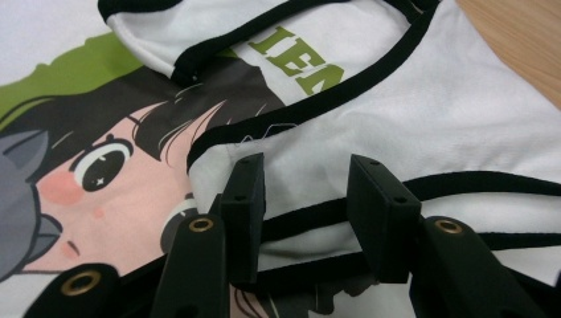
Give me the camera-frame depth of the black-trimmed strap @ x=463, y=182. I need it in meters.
0.098 m
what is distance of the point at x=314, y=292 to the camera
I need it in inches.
3.8 in
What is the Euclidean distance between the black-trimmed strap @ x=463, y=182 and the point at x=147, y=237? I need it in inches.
4.4 in
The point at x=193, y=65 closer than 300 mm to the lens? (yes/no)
yes
